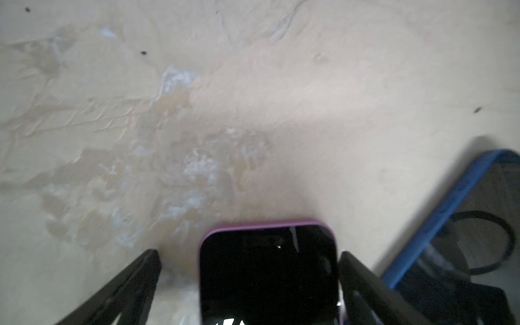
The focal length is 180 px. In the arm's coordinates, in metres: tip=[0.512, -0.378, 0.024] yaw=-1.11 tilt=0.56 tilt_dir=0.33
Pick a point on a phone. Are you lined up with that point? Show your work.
Phone: pixel (268, 270)
Going straight down, the gripper lands at: (251, 260)
Error right in the image ≈ 0.008 m
Error up in the image ≈ -0.003 m
Image right, in the arm's axes = (cos(yaw), sin(yaw)) = (cos(-1.11), sin(-1.11)) = (0.445, -0.896)
Image up, in the arm's axes = (-sin(yaw), cos(yaw)) = (0.896, 0.445)
Move = error right · image right + error up · image up = 0.008 · (0.445, -0.896) + (-0.003) · (0.896, 0.445) = (0.001, -0.009) m
Goal = tip + move = (0.512, -0.378) + (0.001, -0.009) = (0.513, -0.387) m
Distance to move = √(0.001² + (-0.009)²) = 0.009 m
Lined up (within 0.02 m)? 0.009 < 0.02, so yes
